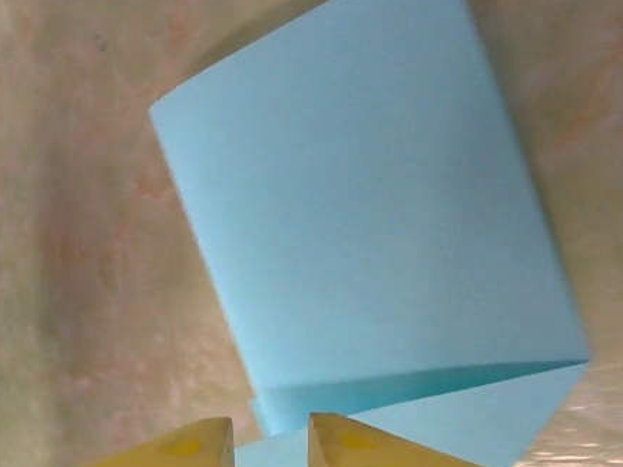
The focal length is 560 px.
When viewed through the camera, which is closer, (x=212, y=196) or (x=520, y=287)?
(x=520, y=287)

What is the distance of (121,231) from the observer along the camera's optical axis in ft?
0.801

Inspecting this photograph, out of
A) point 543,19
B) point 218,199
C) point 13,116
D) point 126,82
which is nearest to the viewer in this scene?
point 543,19

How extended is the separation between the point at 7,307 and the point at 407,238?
30.1 cm

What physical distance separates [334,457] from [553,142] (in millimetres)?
88

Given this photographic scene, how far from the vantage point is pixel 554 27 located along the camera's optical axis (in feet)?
0.404

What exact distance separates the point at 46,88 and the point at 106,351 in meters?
0.135

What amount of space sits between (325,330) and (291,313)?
12mm

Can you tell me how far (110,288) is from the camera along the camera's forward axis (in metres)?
0.258

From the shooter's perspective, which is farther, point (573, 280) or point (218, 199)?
point (218, 199)

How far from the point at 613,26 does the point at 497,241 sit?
51mm

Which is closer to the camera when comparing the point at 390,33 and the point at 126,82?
the point at 390,33

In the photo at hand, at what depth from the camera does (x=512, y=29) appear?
12.9cm

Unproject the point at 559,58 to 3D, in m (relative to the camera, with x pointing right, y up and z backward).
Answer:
(0.053, 0.038, -0.124)

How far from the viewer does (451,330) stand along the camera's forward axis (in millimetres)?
146

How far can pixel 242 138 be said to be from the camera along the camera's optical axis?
0.538ft

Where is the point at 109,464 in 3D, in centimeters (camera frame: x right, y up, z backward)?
(-2.7, -3.1, -7.3)

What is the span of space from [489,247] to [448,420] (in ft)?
0.158

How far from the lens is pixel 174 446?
79 millimetres

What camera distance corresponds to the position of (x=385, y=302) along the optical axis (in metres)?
0.153

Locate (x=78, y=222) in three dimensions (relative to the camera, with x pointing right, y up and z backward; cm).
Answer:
(-11.6, 0.5, -26.8)

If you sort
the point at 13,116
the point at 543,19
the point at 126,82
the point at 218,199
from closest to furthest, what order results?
the point at 543,19 < the point at 218,199 < the point at 126,82 < the point at 13,116

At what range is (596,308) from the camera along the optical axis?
0.421ft
